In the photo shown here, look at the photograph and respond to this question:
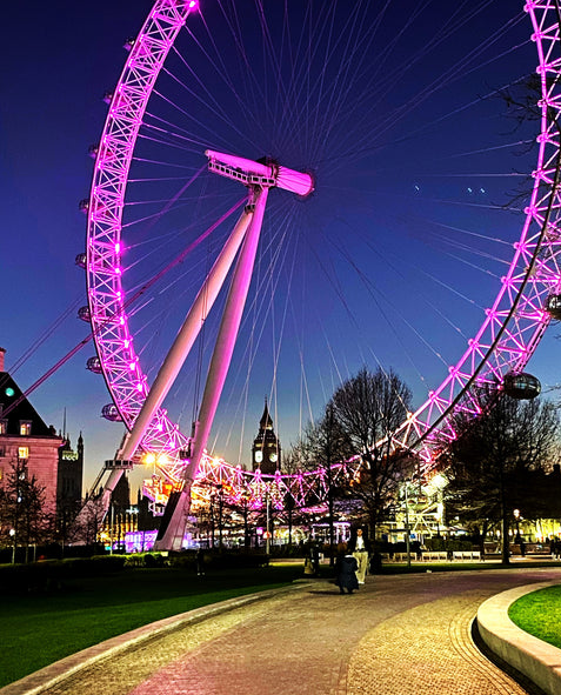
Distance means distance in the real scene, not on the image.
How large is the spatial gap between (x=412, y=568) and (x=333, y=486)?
9.84 meters

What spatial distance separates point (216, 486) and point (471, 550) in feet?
95.4

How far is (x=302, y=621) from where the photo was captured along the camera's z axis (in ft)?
66.7

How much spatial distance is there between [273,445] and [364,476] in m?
9.61

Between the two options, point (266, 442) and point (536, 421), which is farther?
point (536, 421)

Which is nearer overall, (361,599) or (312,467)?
(361,599)

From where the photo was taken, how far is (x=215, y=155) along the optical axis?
1674 inches

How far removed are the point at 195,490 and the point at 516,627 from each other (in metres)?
45.7

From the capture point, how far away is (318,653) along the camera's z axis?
1543 cm

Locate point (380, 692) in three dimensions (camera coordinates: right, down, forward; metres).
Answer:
(1.37, 4.72, 11.90)

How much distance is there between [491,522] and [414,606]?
42.8 m

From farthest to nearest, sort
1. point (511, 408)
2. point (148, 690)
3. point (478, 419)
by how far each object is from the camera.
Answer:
point (511, 408) → point (478, 419) → point (148, 690)

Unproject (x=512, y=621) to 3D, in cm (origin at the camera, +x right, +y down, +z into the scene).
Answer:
(463, 547, 1719)

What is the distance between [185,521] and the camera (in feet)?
174

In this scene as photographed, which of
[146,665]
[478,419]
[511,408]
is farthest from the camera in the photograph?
[511,408]

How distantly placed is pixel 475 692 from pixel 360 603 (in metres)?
12.8

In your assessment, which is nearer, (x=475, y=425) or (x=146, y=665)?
(x=146, y=665)

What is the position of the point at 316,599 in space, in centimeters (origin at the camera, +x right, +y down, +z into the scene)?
(110, 752, 2604)

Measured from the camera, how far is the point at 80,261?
46296 millimetres

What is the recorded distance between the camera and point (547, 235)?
30.6 meters

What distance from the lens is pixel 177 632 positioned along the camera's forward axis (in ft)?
62.3

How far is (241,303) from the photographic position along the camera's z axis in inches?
1728

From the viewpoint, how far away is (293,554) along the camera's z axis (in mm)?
66482
